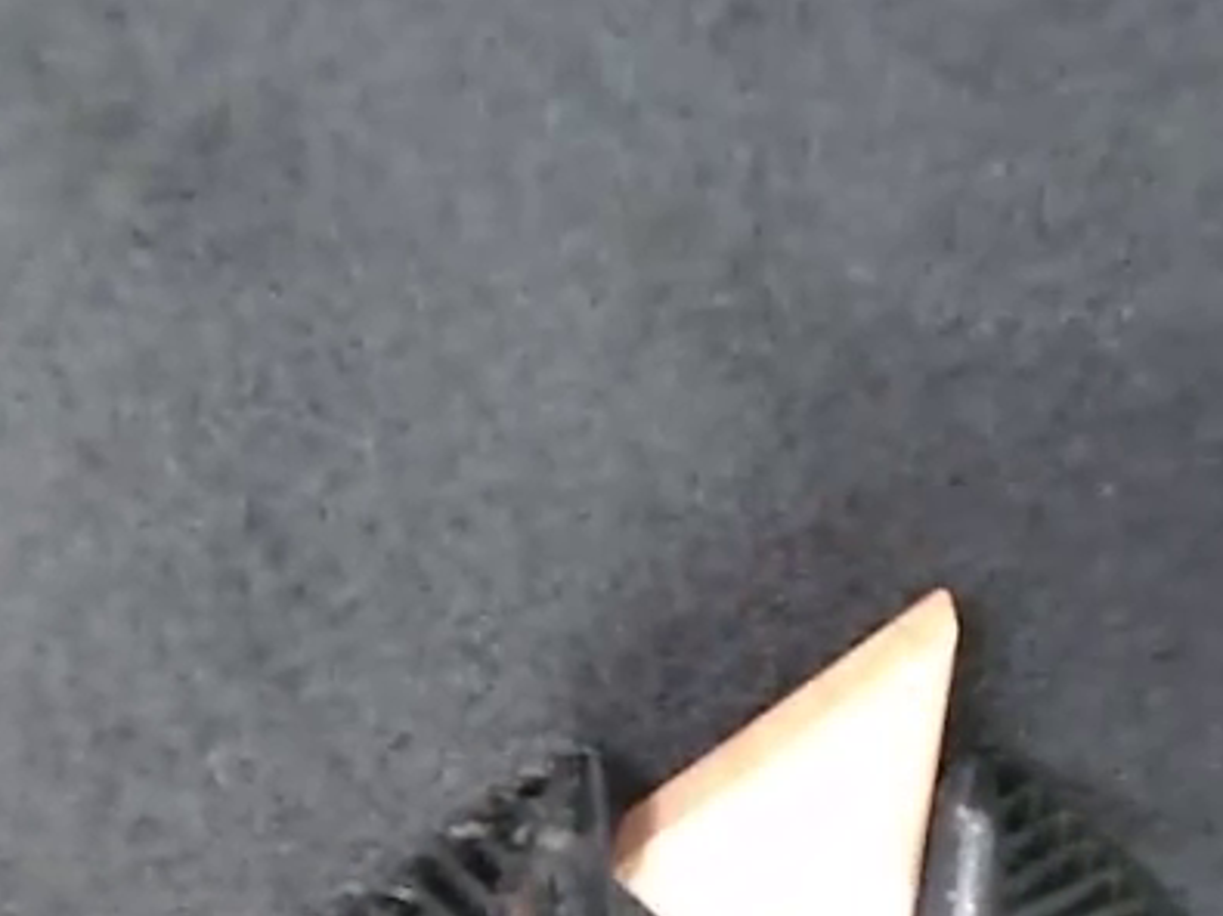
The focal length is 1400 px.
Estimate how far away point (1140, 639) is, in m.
0.108
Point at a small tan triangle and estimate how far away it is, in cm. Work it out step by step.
Location: (803, 855)
Edge pixels: (643, 802), (924, 847)
Apparent size = sqrt((924 - 643)**2 + (847 - 802)**2) = 285 px
Real size ~ 2.3 cm
Depth = focal length * real size / apparent size = 1400 * 2.3 / 285 = 11.3 cm
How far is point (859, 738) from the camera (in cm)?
10.7
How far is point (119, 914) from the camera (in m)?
0.125
